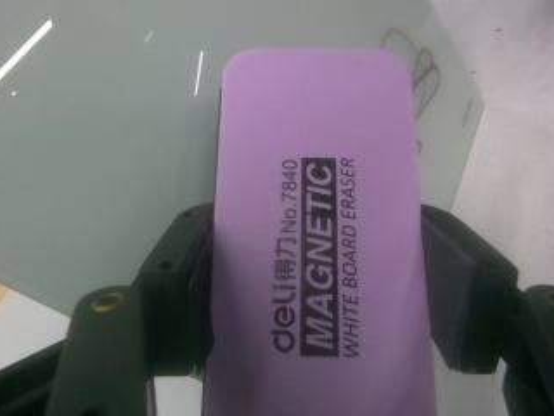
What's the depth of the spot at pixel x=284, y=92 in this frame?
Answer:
The spot at pixel x=284, y=92 sits about 83 millimeters away.
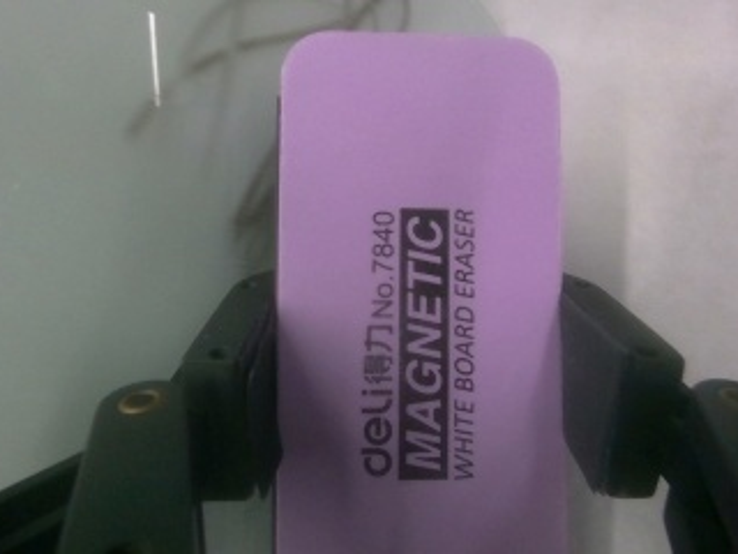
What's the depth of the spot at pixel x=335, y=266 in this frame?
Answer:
The spot at pixel x=335, y=266 sits about 81 millimeters away.
